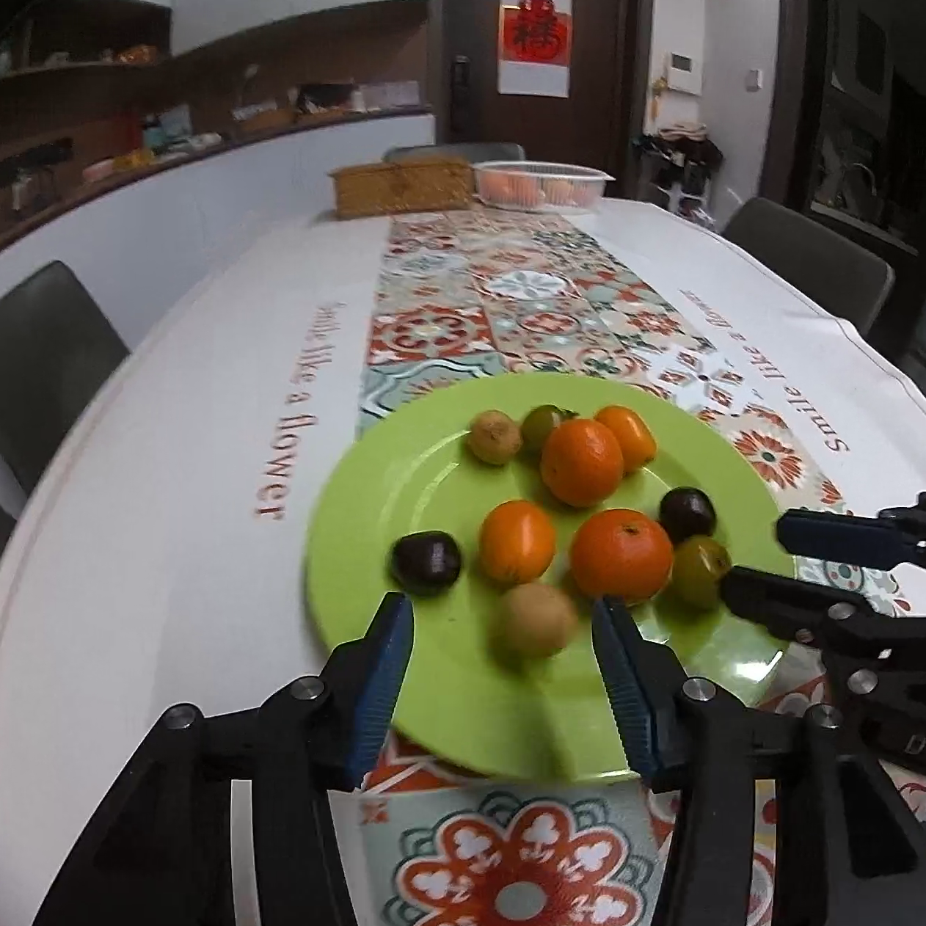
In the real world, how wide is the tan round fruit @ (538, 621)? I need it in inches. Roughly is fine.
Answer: About 1 inch
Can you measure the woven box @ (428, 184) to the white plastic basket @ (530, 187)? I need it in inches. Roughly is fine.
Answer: About 7 inches
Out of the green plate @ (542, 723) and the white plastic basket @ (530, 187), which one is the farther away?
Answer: The white plastic basket
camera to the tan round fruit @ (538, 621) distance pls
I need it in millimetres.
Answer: About 150 millimetres
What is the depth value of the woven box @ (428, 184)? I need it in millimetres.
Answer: About 663 millimetres
